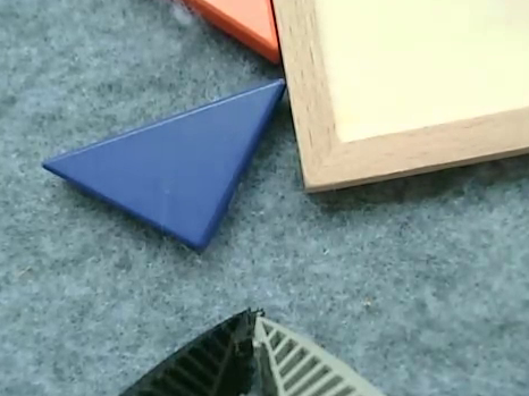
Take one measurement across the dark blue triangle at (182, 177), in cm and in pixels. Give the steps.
Physical size ≈ 3.3 cm
Edge pixels: (163, 122), (206, 244)
Size in the image = √((206 − 163)² + (244 − 122)²) = 129 px
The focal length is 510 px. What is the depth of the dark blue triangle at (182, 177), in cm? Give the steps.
Distance from the camera = focal length × physical size ÷ size in the image = 510 × 3.3 ÷ 129 = 13.0 cm
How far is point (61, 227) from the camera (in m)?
0.140
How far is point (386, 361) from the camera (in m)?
0.131
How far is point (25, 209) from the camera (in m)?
0.142
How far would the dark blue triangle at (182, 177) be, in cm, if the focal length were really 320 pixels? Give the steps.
Distance from the camera = focal length × physical size ÷ size in the image = 320 × 3.3 ÷ 129 = 8.2 cm
